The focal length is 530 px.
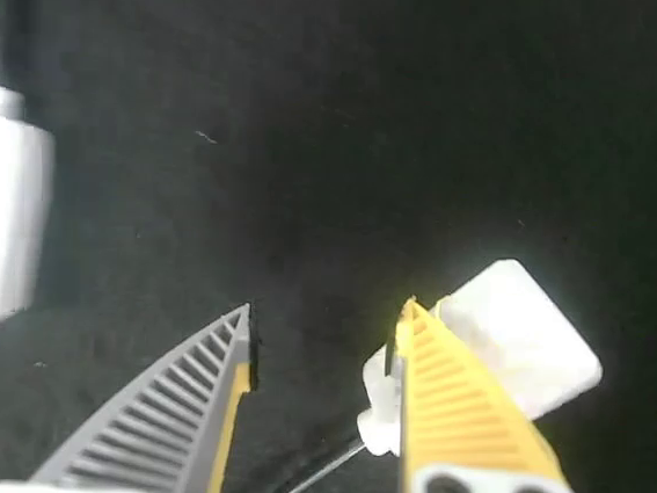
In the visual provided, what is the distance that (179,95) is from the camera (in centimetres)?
13.5

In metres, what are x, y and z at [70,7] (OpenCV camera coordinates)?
(-0.065, -0.060, 0.132)

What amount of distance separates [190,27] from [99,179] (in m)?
0.046

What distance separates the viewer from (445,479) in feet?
0.258

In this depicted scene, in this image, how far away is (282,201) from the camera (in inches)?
5.45

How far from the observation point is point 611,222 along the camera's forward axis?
140 mm

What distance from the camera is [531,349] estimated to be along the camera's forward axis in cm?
11.5

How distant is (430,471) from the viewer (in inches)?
3.13

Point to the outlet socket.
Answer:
(520,347)

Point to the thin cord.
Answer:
[299,488]

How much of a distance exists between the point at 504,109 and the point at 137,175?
0.315 ft

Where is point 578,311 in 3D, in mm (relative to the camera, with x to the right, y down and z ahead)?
(66, 17, 143)

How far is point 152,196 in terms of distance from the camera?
0.452ft

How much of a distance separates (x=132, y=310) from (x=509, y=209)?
104mm

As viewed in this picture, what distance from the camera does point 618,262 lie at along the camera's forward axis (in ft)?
0.464

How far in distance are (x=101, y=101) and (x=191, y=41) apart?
0.092 feet
